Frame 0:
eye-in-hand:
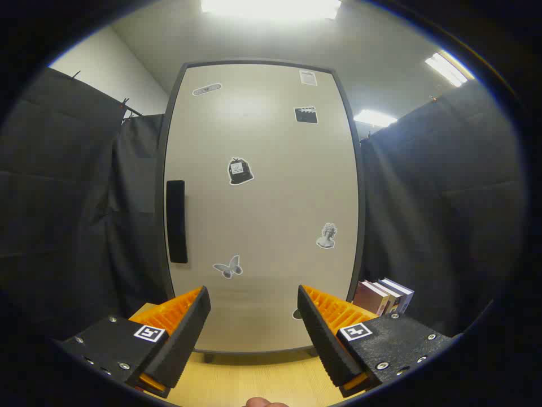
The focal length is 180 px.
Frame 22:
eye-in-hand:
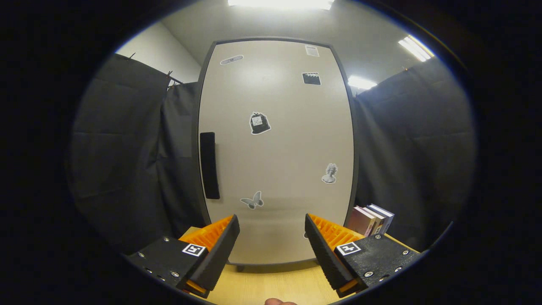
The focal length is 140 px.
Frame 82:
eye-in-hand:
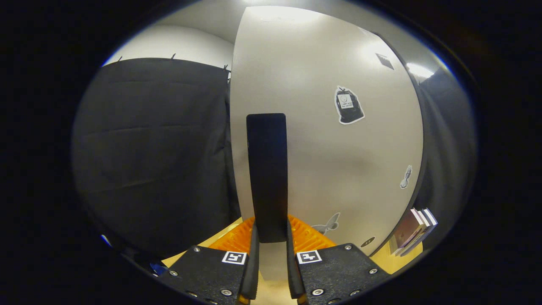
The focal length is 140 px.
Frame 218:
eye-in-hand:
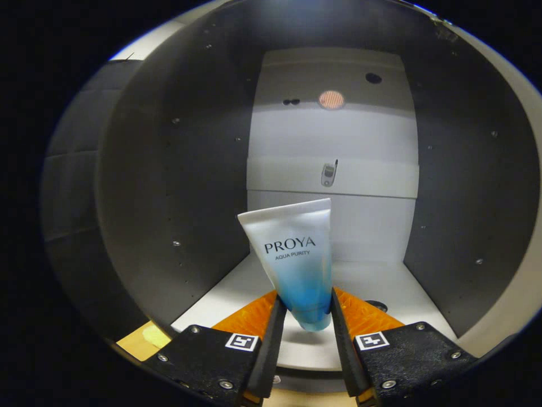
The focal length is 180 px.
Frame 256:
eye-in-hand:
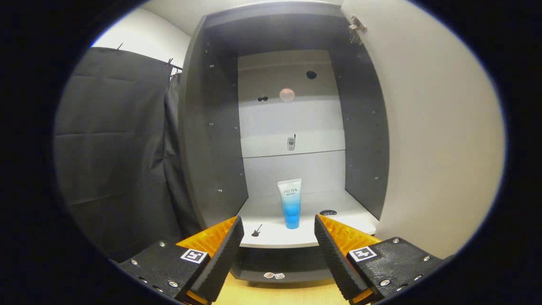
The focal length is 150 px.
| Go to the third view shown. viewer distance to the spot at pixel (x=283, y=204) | 127 millimeters |
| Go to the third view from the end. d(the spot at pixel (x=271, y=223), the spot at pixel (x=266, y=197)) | 39 millimeters |
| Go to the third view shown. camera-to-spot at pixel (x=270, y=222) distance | 127 millimeters |
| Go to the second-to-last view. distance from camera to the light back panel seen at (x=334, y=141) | 316 millimeters |
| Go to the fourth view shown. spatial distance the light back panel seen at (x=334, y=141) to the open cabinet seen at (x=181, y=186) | 279 millimeters |
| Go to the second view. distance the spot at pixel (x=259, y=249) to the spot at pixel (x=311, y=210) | 199 millimeters |
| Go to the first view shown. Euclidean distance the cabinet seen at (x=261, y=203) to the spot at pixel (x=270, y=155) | 93 millimeters |
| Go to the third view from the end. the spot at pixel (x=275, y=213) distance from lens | 127 millimeters |
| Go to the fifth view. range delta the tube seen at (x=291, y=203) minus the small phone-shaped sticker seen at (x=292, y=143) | -204 millimeters |
